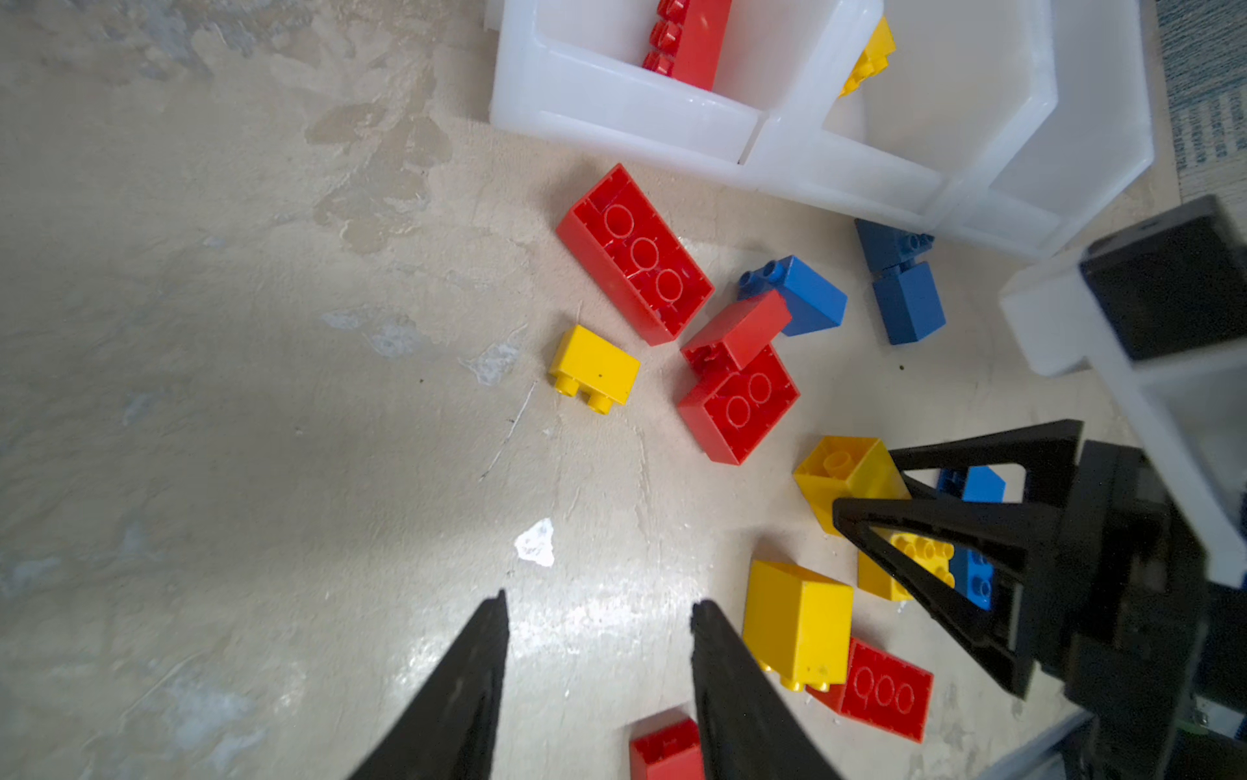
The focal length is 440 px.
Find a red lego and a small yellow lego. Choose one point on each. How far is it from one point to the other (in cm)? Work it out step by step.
Red lego: at (612, 229), depth ~ 18.4 cm
Small yellow lego: at (595, 366), depth ~ 17.5 cm
Gap across the image ~ 5.5 cm
Depth gap = 18.4 - 17.5 = 0.9 cm
Total distance = sqrt(gap across the image**2 + depth gap**2) = sqrt(5.5**2 + 0.9**2) = 5.6 cm
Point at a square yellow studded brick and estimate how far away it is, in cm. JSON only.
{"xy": [799, 608], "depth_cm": 18.4}
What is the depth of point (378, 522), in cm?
15.5
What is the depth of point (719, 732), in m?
0.076
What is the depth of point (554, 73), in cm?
14.9
